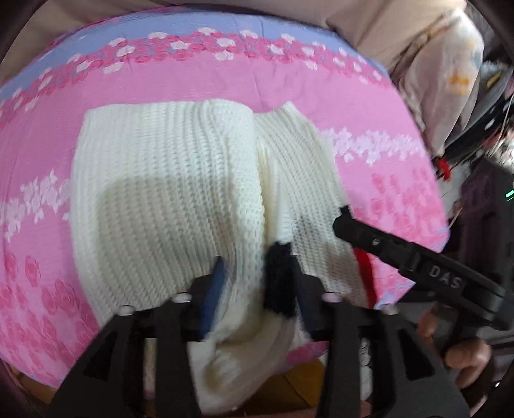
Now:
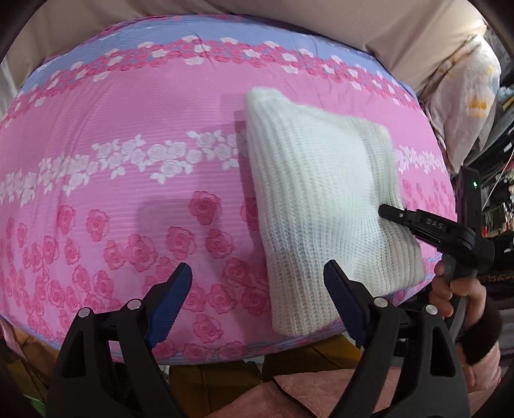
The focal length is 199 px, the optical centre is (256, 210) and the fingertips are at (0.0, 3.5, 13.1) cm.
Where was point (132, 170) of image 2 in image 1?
[49, 212]
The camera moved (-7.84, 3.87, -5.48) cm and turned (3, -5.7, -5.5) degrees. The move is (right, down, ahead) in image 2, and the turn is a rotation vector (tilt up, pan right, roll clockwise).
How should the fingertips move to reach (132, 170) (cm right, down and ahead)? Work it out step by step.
Same point in image 1: (49, 212)
Lens distortion: too large to triangulate
Estimated depth ≈ 21.9 cm
Right of the camera ≈ -16.1 cm
Down from the camera ≈ -5.1 cm
From the fingertips = (right, down, depth) - fingertips = (-16.1, -5.1, 21.9) - (0.0, 3.5, 13.1) = (-16.1, -8.6, 8.8) cm
Would the fingertips close on that exact spot? no
